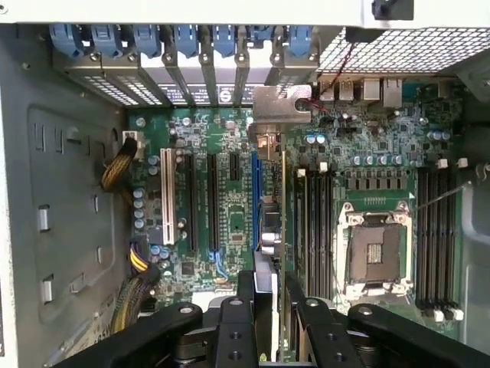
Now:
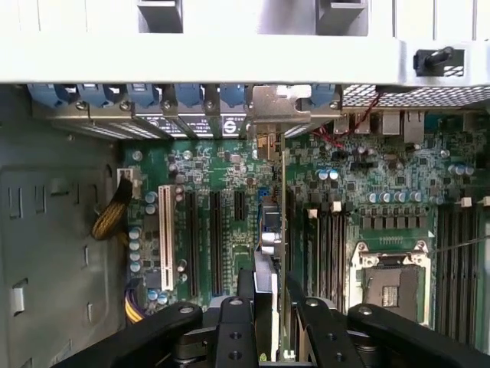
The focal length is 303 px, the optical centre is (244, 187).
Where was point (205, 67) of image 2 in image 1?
[200, 10]
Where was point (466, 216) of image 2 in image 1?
[444, 177]
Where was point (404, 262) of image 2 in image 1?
[387, 221]
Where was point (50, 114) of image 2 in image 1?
[68, 65]
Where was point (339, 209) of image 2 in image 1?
[326, 169]
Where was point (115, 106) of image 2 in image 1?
[123, 58]
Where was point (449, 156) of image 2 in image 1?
[427, 123]
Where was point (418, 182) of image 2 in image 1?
[399, 147]
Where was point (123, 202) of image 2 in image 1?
[129, 154]
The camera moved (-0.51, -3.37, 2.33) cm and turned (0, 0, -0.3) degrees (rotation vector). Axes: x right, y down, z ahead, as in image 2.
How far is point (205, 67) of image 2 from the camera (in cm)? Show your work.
In image 1: (200, 10)
Lens distortion: small
Without the rotation = (200, 10) rotated by (0, 0, 0.3) degrees = (201, 10)
Shift in y = 10 - 67 = -57 px
Pixels from centre = 10 - 187 = -177 px
Depth = (focal length · move down - pixels from centre · move ahead) / shift = (303 · (-3.37) - (-177) · 2.33) / (-57) = (-1021.11 - (-412.41)) / (-57) = -608.7 / (-57) = 10.7 cm
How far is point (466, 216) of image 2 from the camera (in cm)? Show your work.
In image 1: (444, 177)
Lens distortion: small
Without the rotation = (444, 177) rotated by (0, 0, 0.3) degrees = (444, 178)
Shift in y = 178 - 216 = -38 px
Pixels from centre = 178 - 187 = -9 px
Depth = (focal length · move down - pixels from centre · move ahead) / shift = (303 · (-3.37) - (-9) · 2.33) / (-38) = (-1021.11 - (-20.97)) / (-38) = -1000.14 / (-38) = 26.3 cm
